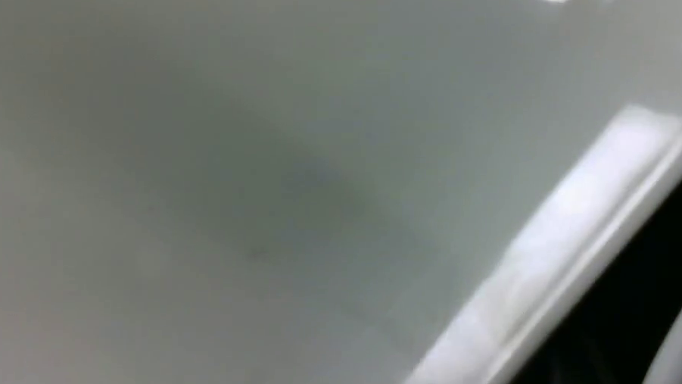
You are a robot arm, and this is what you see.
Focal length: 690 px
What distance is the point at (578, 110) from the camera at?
98 millimetres or so.

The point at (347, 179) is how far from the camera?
Roughly 99 millimetres.

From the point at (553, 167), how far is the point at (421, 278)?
Close to 26 millimetres.

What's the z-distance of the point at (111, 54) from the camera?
Close to 90 millimetres.

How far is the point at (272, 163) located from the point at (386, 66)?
Approximately 21 millimetres.

